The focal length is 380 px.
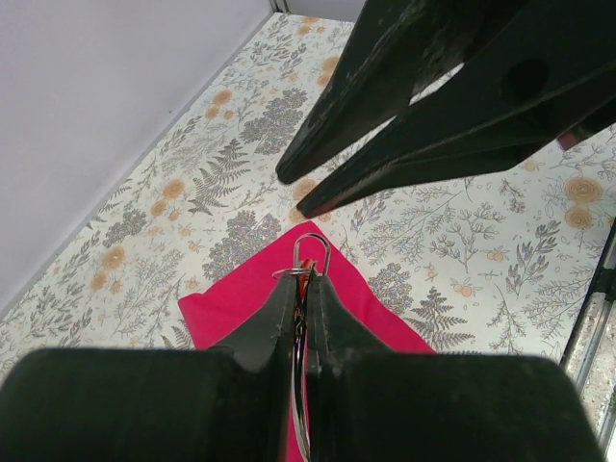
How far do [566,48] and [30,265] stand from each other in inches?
30.37

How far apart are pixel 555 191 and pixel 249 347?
50.2 cm

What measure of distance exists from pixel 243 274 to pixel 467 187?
0.32 meters

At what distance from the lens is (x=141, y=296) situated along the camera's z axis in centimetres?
54.3

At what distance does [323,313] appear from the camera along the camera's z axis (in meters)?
0.10

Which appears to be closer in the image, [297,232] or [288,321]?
[288,321]

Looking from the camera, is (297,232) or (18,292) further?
(18,292)

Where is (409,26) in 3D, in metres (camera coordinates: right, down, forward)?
(0.023, -0.049, 0.087)

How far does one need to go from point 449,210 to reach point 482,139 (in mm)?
401

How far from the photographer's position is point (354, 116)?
113 mm

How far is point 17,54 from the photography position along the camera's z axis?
51.2 cm

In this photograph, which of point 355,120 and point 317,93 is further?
point 317,93

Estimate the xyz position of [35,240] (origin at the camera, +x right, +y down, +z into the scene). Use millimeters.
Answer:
(-462, 7, 621)

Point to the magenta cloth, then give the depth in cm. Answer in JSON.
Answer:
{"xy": [240, 299], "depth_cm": 47.8}

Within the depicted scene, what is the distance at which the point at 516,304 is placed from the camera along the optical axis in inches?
16.09

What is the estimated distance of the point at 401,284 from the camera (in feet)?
1.48

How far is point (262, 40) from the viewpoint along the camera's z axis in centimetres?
77.6

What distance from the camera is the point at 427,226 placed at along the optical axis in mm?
480
